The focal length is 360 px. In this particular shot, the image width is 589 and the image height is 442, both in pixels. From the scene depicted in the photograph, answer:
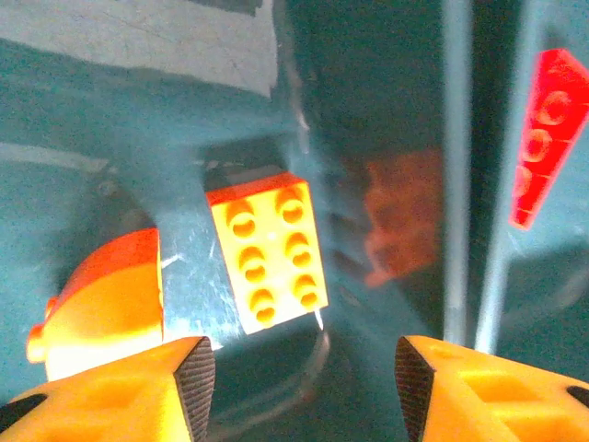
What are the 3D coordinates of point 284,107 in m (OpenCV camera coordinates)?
(-0.004, -0.039, 0.123)

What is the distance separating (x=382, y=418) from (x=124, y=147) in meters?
0.127

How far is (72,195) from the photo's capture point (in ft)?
0.365

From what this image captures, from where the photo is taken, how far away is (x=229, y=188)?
0.404 feet

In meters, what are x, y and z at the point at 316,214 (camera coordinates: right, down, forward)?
(0.007, -0.003, 0.137)

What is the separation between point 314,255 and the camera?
0.404 ft

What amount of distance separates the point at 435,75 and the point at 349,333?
0.342 ft

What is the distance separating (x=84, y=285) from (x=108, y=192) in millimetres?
34

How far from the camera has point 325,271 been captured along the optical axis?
0.145m

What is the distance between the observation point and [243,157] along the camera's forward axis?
0.124 m

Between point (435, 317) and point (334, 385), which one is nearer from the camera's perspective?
point (435, 317)

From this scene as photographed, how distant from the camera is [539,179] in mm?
148

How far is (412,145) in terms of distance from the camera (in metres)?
0.086

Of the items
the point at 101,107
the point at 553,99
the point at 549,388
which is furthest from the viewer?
the point at 553,99

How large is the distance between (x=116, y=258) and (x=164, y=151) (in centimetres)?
3.7

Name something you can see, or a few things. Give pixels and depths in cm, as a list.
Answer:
- orange brick [268, 251]: 11.8 cm

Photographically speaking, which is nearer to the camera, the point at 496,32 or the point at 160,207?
the point at 496,32

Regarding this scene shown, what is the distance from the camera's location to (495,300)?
0.096 meters
